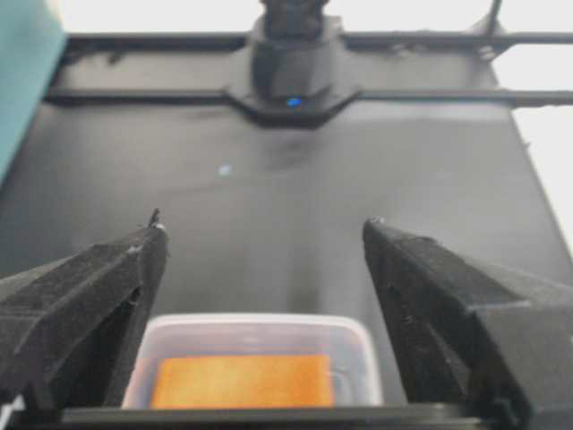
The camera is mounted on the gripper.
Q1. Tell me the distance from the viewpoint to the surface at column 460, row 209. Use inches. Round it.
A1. 27 inches

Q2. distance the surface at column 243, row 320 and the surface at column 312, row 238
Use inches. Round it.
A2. 7 inches

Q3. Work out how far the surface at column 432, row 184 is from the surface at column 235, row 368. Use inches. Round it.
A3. 14 inches

